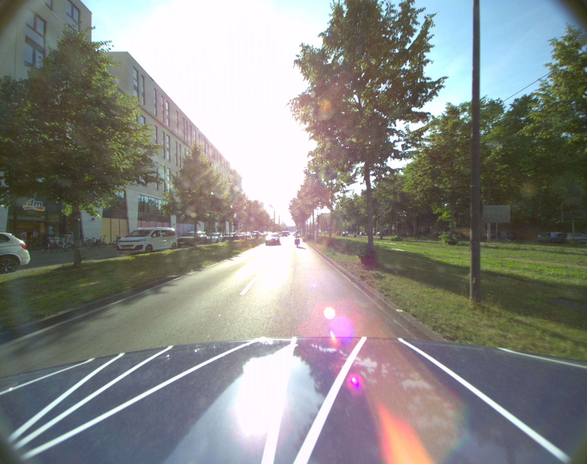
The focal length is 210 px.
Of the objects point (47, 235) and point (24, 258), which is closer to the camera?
point (24, 258)

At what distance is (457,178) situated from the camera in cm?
1617

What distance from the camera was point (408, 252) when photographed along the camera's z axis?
14566mm

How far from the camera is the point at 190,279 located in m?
7.96

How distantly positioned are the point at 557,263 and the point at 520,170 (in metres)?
22.7

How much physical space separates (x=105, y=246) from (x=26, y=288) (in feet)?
57.3

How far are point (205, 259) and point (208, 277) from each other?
18.2 feet

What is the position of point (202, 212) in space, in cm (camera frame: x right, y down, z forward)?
(-757, -177, 1684)

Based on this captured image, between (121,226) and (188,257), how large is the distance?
64.6 ft

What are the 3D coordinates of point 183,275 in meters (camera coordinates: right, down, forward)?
(-4.58, 1.67, 8.47)

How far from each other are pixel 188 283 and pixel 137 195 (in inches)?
1135

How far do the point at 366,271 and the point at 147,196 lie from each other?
113 ft

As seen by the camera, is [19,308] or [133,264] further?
[133,264]

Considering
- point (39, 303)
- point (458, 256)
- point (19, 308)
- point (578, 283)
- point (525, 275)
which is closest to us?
point (19, 308)

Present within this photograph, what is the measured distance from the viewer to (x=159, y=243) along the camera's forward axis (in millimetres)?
15996

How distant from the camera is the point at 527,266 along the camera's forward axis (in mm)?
8641

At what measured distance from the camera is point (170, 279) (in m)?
7.55

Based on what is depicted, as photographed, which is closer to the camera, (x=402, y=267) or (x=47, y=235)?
(x=402, y=267)

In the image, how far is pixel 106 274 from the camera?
8215 millimetres

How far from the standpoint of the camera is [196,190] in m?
17.0

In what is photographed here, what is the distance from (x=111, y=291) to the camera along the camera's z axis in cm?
583

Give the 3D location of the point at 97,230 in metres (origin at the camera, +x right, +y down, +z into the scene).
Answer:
(-21.83, -0.47, 22.81)

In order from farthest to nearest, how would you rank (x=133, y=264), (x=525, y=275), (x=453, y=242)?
(x=453, y=242)
(x=133, y=264)
(x=525, y=275)
